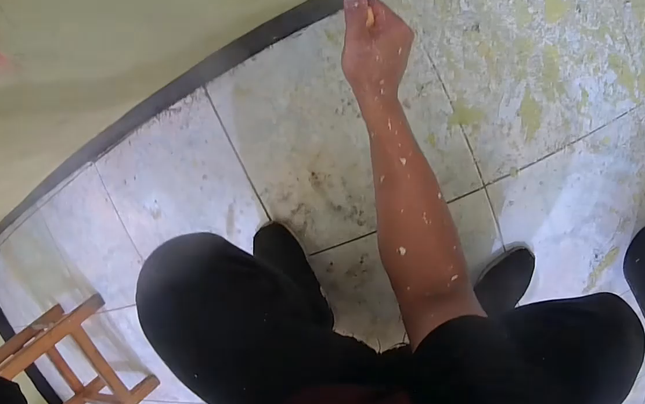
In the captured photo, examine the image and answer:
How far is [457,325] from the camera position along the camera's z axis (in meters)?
0.59

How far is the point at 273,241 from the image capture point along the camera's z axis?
66.9 cm

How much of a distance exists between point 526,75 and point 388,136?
347mm

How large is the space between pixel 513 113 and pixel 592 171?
0.20 meters

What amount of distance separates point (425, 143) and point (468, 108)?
3.79 inches

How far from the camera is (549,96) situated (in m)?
0.50

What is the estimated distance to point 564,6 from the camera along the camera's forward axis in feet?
1.44

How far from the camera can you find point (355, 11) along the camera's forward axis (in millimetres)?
307

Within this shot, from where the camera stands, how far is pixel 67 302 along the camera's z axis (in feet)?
3.33

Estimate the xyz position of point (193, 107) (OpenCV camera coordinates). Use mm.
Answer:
(-256, -184, 655)

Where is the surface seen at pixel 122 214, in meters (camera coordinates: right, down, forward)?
(-0.492, 0.042, 0.785)

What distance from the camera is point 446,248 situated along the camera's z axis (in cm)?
35.5

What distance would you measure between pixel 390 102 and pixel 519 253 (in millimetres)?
432

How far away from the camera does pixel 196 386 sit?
0.35 metres

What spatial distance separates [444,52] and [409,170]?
0.961 feet

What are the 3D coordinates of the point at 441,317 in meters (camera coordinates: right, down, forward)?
(0.115, 0.112, 0.317)

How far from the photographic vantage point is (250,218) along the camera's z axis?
696 millimetres
